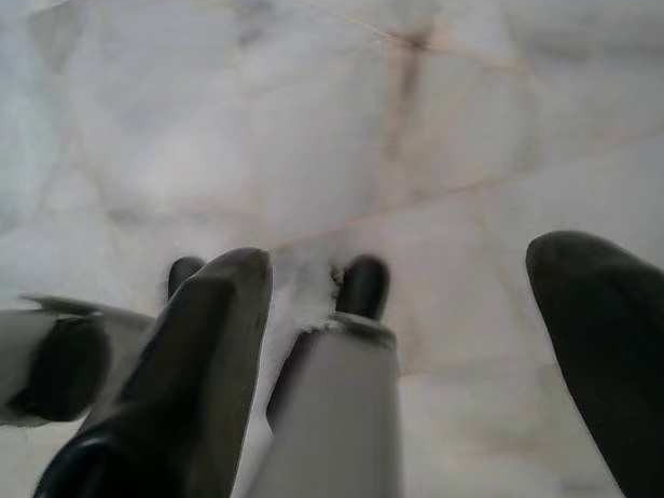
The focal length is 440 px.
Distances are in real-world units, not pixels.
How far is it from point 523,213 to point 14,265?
0.742m

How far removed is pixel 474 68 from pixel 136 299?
58.6cm

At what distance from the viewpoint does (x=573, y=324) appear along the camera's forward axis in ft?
0.262

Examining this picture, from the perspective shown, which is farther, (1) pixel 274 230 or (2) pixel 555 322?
(1) pixel 274 230

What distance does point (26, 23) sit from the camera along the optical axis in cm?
62.0

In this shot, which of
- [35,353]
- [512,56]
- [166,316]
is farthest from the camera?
[512,56]

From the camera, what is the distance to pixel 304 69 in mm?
603

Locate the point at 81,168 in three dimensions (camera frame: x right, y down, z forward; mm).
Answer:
(-365, -117, 626)

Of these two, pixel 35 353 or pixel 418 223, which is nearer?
pixel 35 353

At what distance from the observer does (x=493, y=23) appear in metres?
0.585

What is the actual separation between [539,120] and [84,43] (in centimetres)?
65.1

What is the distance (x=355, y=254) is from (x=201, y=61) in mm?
350

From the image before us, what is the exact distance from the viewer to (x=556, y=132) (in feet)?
1.960

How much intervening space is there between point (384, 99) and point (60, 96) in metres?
0.466

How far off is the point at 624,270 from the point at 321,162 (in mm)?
556

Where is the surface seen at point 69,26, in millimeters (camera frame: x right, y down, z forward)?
(-377, -319, 614)

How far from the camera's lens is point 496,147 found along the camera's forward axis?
0.599 m

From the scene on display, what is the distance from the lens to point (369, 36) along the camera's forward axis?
59.3 cm

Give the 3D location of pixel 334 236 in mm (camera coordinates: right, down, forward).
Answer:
(3, -18, 622)

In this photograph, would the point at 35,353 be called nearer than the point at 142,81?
Yes

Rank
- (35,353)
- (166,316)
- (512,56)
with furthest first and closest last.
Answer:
1. (512,56)
2. (35,353)
3. (166,316)

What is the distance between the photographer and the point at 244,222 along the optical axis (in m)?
0.629

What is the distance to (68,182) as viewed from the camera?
0.629 metres
